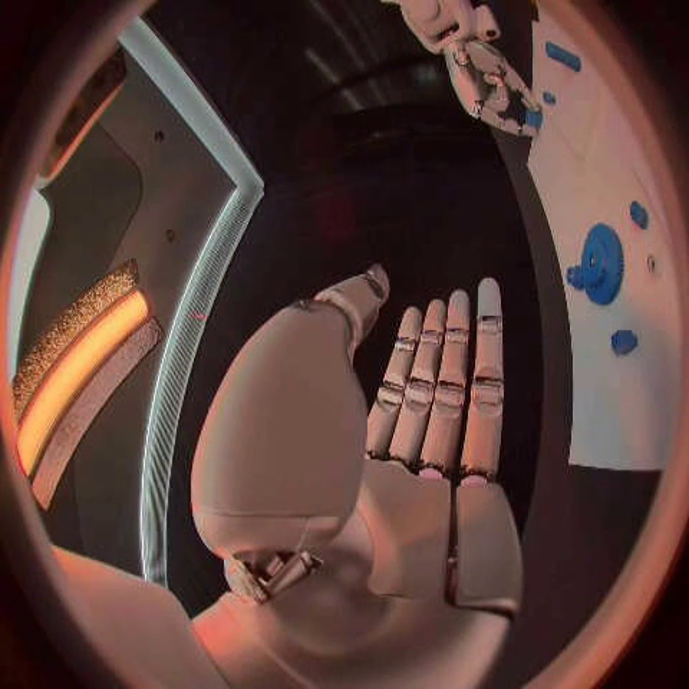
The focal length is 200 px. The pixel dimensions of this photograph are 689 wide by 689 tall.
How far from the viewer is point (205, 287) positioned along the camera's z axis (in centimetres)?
111.4

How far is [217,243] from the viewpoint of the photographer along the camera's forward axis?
45.79 inches

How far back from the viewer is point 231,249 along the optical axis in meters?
1.252

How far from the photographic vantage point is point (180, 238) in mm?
964

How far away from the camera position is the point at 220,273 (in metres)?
1.189

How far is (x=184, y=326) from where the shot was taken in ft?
3.295

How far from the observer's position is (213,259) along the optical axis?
3.754 ft

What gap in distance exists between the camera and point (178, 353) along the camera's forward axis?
0.971 metres

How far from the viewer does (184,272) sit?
1009 mm
